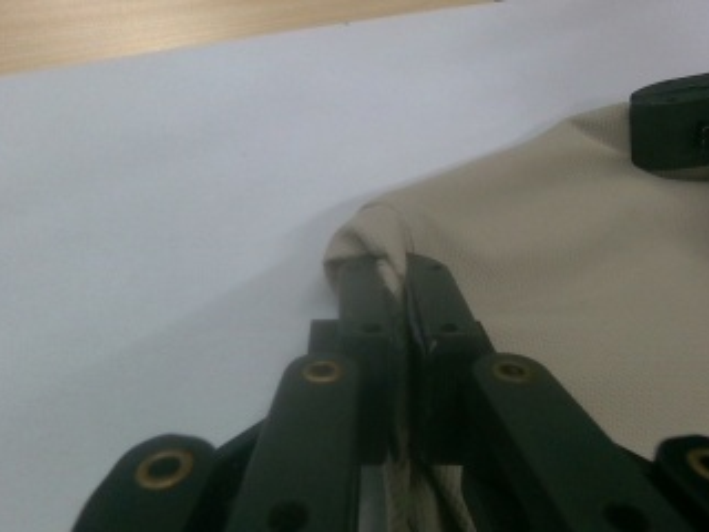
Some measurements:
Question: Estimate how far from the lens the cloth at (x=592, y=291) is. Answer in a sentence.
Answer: By my estimate, the cloth at (x=592, y=291) is 5.2 in from the camera.

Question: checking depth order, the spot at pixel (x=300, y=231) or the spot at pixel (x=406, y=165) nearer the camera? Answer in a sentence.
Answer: Of the two, the spot at pixel (x=300, y=231) and the spot at pixel (x=406, y=165), the one nearest the camera is the spot at pixel (x=300, y=231).

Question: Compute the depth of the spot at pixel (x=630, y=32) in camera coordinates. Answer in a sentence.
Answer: In camera coordinates, the spot at pixel (x=630, y=32) has a depth of 9.7 in.

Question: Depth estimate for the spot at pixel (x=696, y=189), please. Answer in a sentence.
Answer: The z-distance from the camera to the spot at pixel (x=696, y=189) is 6.9 in.

